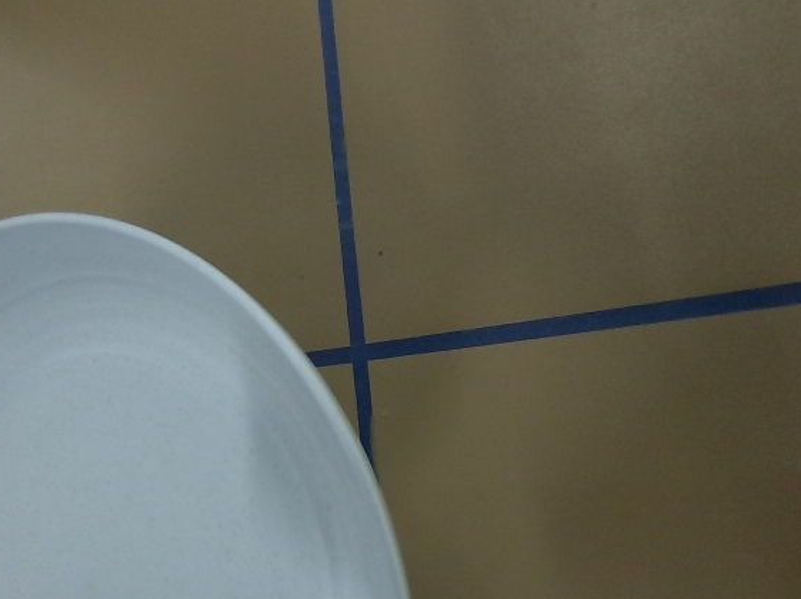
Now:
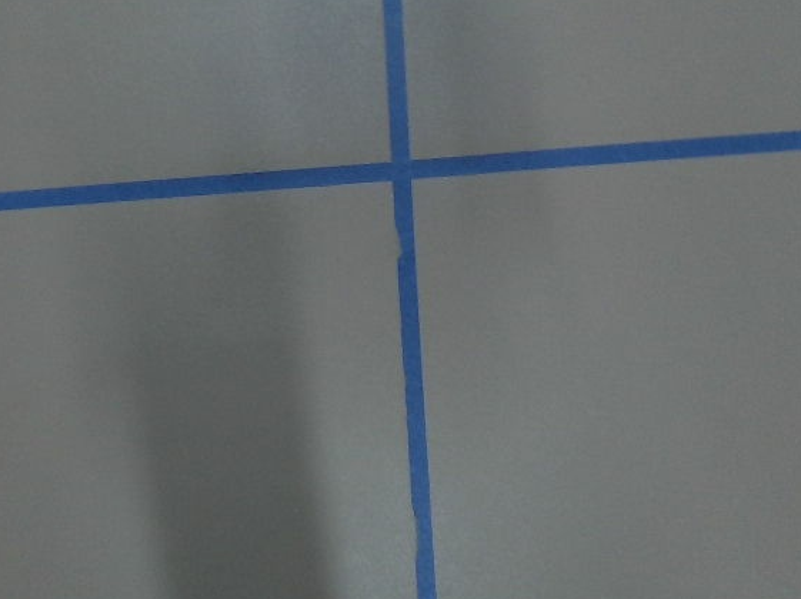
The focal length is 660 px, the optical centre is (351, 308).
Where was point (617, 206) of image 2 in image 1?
out of view
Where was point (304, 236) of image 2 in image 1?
out of view
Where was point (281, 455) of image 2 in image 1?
out of view
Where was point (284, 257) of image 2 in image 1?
out of view
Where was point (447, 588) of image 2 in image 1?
out of view
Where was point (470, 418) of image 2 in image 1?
out of view
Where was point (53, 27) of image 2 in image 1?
[767, 109]
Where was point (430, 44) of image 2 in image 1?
out of view
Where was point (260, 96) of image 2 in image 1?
out of view
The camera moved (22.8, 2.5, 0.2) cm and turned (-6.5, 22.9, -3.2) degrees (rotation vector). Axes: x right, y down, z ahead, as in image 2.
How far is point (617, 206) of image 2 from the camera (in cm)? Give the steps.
In image 1: out of view, so can't triangulate
Depth by eye ≈ 34.4 cm
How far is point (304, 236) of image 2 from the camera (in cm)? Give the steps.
In image 1: out of view, so can't triangulate
Depth by eye ≈ 35.0 cm
